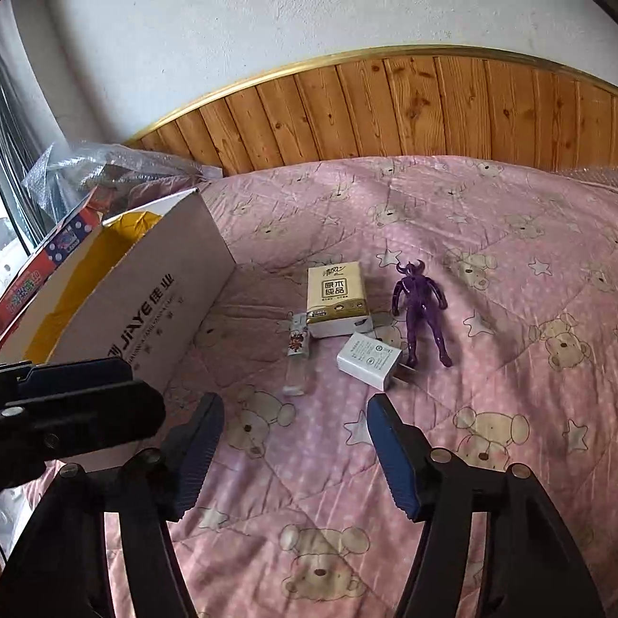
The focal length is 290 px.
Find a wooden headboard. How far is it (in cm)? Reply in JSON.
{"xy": [438, 110], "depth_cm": 37.4}
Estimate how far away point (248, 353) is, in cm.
27.2
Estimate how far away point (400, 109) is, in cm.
40.7
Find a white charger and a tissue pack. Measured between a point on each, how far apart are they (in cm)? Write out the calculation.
White charger: pixel (369, 360), depth ≈ 20.7 cm
Tissue pack: pixel (336, 295), depth ≈ 25.2 cm
Gap across the image ≈ 5.4 cm
Depth gap = 25.2 - 20.7 = 4.5 cm
Distance = sqrt(gap across the image^2 + depth gap^2) = sqrt(5.4^2 + 4.5^2) = 7.0 cm
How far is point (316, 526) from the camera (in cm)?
15.6
